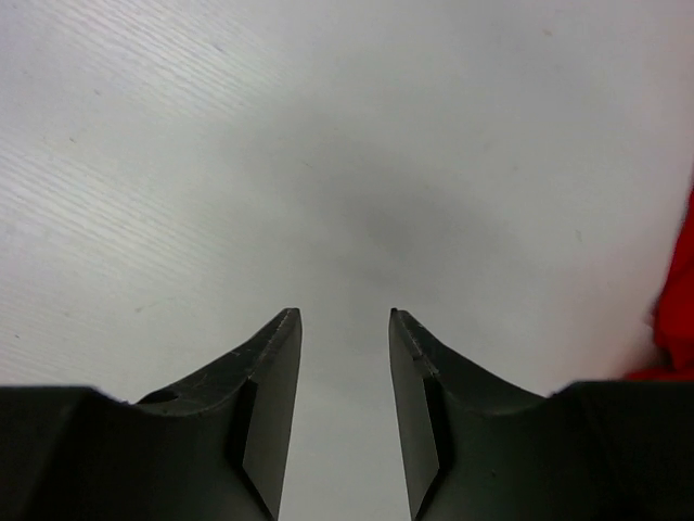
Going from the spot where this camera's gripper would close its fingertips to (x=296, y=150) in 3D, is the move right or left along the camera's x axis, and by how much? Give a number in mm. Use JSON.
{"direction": "left", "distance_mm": 24}

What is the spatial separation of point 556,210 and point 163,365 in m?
0.251

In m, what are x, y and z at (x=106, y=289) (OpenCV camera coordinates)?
(-0.125, 0.016, 0.224)

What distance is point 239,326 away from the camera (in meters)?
0.244

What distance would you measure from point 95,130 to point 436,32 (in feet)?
0.571

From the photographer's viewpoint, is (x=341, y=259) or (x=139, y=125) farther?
(x=341, y=259)

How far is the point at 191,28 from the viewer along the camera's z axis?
19.5 centimetres

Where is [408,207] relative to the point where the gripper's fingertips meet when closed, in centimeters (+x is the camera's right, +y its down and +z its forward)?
(3.7, -4.9, 9.2)

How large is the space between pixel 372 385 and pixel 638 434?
0.251 m

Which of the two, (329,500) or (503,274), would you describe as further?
(329,500)

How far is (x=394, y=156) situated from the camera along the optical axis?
0.758ft

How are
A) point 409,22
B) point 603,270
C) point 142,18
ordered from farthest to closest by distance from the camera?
point 603,270 > point 409,22 > point 142,18

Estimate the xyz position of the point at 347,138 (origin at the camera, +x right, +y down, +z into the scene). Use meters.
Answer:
(0.002, -0.063, 0.223)

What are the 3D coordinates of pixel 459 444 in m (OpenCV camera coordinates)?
(0.017, 0.027, 0.061)

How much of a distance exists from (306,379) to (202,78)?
0.176 m

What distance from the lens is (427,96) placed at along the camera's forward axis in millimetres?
224

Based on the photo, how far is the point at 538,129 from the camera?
0.794 feet

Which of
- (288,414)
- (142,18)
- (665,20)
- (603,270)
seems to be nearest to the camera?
(288,414)

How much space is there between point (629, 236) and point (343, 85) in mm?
209

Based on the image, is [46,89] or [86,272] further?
[86,272]

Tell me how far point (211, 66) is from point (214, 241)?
0.282 feet

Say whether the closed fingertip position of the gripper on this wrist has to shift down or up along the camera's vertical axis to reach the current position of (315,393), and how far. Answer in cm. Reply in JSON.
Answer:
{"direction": "down", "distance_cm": 6.3}

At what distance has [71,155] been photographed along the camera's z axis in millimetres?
201

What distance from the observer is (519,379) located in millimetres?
294

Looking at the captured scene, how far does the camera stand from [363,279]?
24.9 cm

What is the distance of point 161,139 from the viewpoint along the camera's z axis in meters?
0.207

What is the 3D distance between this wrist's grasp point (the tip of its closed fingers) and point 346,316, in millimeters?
106
